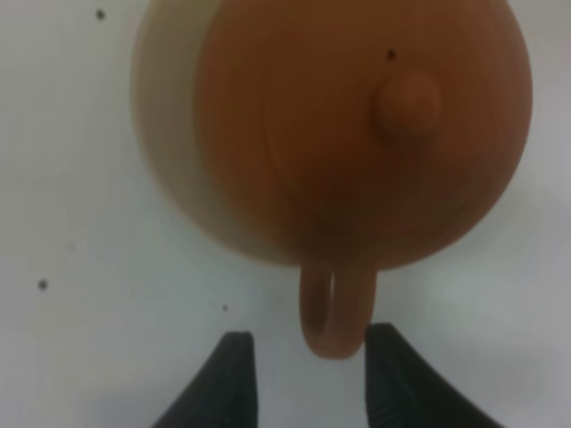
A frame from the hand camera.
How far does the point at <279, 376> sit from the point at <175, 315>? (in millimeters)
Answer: About 46 mm.
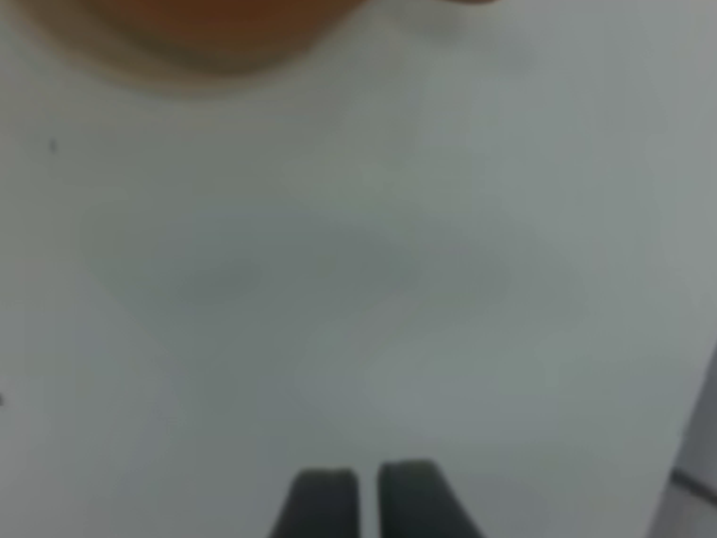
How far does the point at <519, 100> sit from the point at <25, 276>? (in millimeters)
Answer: About 143 mm.
